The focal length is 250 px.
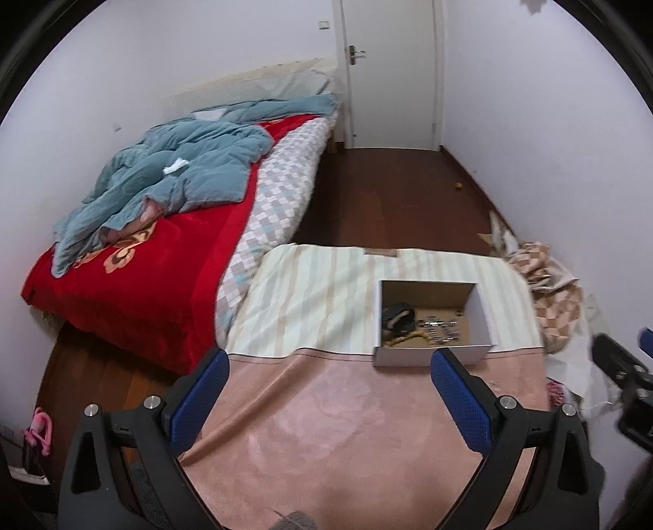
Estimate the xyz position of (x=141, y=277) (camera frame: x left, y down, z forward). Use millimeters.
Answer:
(451, 1, 480)

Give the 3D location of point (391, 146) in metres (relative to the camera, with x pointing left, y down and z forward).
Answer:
(-0.619, -1.287, 2.169)

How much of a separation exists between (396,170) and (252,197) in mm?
1505

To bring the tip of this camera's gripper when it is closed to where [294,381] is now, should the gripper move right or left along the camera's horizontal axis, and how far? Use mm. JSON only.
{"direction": "left", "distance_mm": 51}

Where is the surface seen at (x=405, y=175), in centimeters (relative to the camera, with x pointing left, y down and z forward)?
(-59.9, -78.4, 175.8)

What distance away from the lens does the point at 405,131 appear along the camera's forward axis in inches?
79.68

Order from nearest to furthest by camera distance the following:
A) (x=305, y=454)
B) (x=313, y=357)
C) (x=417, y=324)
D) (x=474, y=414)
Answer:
(x=474, y=414)
(x=305, y=454)
(x=313, y=357)
(x=417, y=324)

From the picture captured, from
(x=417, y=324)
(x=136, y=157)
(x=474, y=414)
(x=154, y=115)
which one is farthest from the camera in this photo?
(x=154, y=115)

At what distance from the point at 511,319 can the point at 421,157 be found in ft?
6.860

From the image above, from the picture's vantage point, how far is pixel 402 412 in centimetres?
31.7

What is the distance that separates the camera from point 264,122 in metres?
1.464

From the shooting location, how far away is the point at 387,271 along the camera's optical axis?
19.63 inches

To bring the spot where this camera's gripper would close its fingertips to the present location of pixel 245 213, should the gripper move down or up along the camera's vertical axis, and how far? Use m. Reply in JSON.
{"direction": "up", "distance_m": 0.203}

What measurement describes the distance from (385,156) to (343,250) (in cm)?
187.4

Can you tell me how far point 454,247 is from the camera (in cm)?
119.2

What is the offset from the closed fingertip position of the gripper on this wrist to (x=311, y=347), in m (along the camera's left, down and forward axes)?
(0.027, 0.076, 0.253)

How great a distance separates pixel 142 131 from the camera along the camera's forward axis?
1.651 meters

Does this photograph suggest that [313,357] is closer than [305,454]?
No

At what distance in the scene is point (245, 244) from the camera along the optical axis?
55.5cm

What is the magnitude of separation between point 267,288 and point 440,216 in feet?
4.112

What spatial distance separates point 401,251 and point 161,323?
562mm

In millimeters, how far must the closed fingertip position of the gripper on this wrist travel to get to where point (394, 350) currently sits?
219

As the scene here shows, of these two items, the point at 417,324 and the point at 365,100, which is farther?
the point at 365,100

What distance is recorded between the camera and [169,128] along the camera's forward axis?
93.2 centimetres

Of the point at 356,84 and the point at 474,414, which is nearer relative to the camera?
the point at 474,414

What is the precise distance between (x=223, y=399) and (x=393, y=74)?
2.450 meters

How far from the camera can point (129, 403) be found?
0.709m
